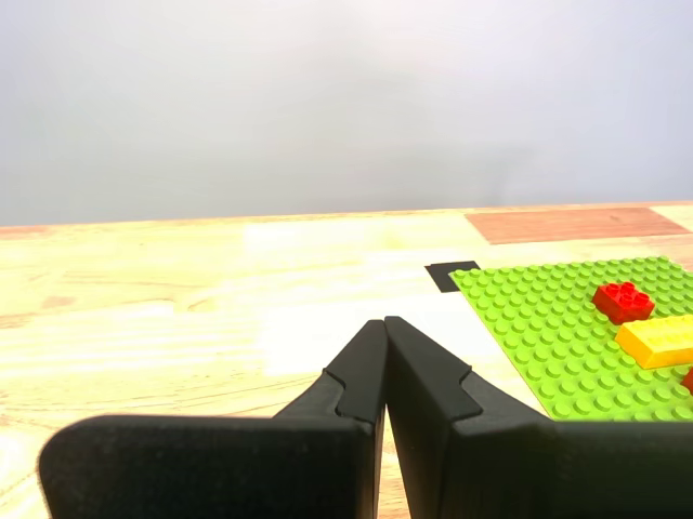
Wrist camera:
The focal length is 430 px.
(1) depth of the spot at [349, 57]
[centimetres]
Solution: 88.8 centimetres
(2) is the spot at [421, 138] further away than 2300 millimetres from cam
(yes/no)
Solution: no
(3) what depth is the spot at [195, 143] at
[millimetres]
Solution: 912 millimetres
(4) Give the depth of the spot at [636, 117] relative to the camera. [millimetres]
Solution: 1104 millimetres
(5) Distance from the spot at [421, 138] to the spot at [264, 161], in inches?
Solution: 14.8 inches
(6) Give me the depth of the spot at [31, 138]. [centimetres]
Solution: 84.1 centimetres
